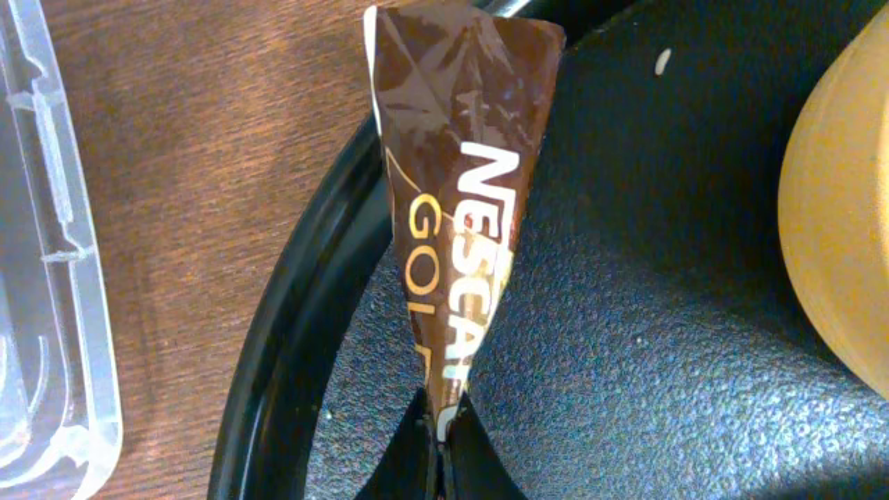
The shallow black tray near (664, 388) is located 5.6 cm from the end effector's fingertips.
